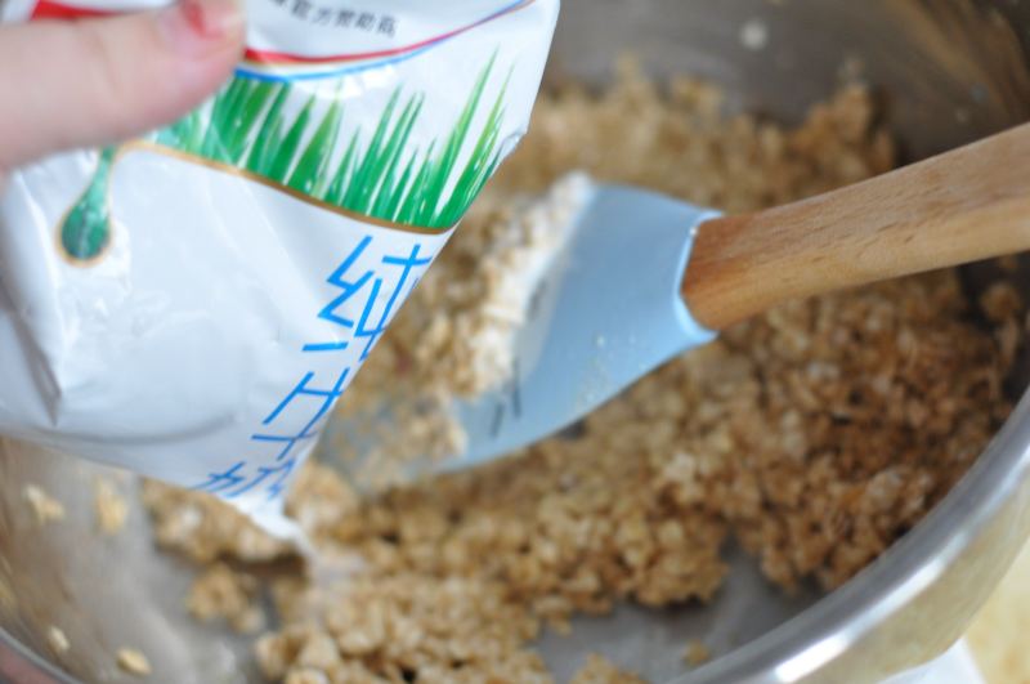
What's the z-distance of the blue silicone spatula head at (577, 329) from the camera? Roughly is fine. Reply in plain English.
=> Depth: 34 cm.
